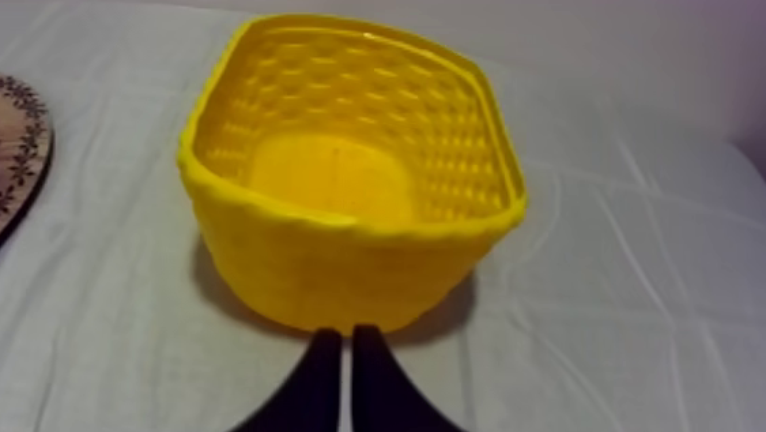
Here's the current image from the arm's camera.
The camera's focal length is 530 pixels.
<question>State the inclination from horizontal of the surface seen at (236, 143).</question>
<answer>approximately 77 deg</answer>
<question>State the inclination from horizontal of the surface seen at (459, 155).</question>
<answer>approximately 73 deg</answer>
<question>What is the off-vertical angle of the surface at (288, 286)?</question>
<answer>approximately 8 deg</answer>
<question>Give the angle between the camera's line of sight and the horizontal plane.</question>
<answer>approximately 42 deg</answer>
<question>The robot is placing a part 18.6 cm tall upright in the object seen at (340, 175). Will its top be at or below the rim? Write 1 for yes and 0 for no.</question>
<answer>0</answer>
